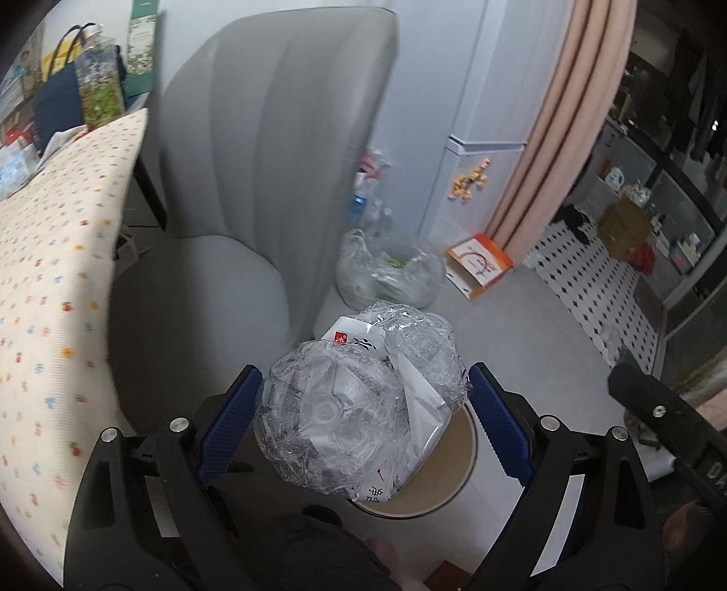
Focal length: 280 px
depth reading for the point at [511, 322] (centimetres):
105.5
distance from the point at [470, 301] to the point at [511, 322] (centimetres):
20.4
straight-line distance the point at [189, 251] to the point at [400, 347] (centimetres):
55.1
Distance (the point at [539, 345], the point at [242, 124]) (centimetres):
124.6
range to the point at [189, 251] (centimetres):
49.9
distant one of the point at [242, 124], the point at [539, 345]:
point at [539, 345]
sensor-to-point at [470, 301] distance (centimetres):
108.9
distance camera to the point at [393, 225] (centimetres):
106.5
